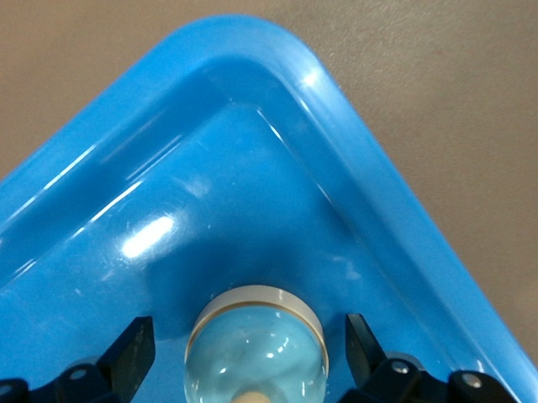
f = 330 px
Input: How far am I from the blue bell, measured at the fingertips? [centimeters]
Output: 4.7 centimetres
